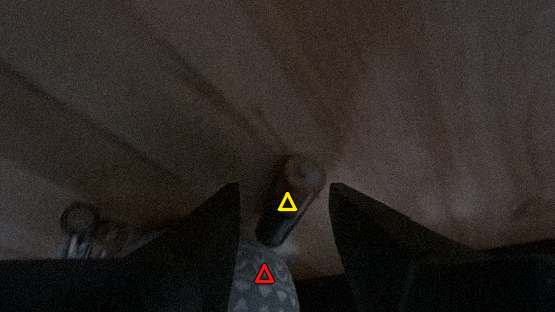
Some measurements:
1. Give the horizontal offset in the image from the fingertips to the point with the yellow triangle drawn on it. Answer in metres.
0.001 left
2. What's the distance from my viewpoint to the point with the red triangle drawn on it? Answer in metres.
0.130
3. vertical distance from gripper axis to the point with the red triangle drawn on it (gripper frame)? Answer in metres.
0.042 down
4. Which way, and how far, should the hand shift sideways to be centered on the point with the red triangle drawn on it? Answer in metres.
0.009 left
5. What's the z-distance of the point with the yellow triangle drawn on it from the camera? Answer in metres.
0.106
